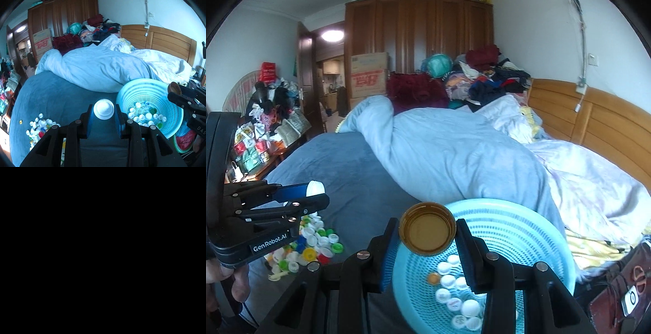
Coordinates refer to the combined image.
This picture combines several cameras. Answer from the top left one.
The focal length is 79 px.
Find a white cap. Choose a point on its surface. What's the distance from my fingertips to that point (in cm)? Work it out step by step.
Where the fingertips would meet: at (103, 107), depth ≈ 13.1 cm
White cap: at (103, 111), depth ≈ 10.9 cm
Forward = object depth − fingertip depth = 10.9 − 13.1 = -2.2 cm
Right of the fingertips ≈ 0.1 cm
Down from the fingertips ≈ 0.0 cm
Straight-line distance = √(forward² + right² + down²) = √((-2.2)² + 0.1² + 0.0²) = 2.2 cm
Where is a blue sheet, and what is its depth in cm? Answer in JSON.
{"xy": [58, 96], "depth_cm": 53.0}
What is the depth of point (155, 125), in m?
0.300
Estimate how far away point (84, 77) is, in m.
0.602
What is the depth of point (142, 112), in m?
0.375
